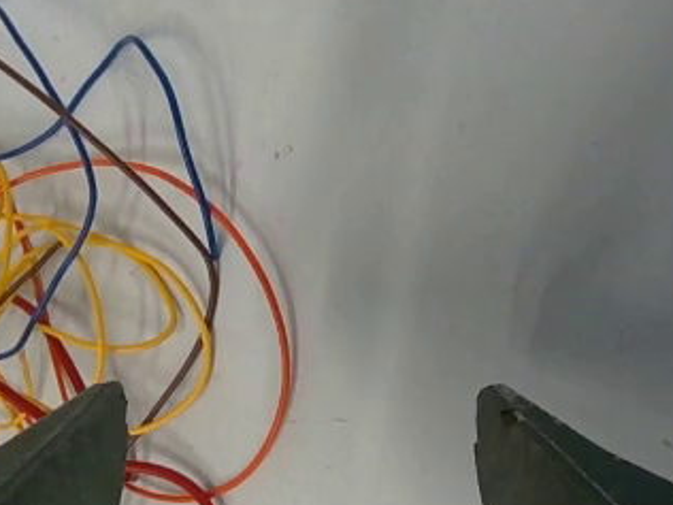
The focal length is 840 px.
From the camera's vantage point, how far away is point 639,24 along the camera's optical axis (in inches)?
5.44

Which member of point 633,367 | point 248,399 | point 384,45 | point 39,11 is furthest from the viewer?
point 39,11

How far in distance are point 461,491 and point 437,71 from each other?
0.09m

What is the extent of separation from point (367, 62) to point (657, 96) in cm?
5.9

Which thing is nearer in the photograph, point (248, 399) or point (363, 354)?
point (363, 354)

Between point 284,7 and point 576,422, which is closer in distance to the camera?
point 576,422

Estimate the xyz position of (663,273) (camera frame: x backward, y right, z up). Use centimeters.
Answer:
(-14.1, 5.5, -0.4)

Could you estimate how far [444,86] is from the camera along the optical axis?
0.16m

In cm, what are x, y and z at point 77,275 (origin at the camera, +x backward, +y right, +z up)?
(-24.5, -7.7, -0.7)

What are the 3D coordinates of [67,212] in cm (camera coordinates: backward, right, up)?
(-24.4, -7.9, 1.2)

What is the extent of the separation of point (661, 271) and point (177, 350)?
0.13m

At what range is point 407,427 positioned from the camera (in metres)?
0.18

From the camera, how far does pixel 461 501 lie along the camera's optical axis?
174 mm

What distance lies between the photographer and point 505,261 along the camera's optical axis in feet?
0.52

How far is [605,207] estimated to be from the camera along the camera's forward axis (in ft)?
0.48

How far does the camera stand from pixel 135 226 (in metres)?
0.23

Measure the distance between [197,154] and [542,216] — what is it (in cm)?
9.2

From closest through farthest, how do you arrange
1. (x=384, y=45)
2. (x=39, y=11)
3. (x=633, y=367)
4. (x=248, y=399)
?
(x=633, y=367), (x=384, y=45), (x=248, y=399), (x=39, y=11)

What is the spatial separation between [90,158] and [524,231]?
131 millimetres

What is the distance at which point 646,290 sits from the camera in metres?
0.14

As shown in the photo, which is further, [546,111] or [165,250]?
[165,250]

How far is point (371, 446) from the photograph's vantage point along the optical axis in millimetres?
187
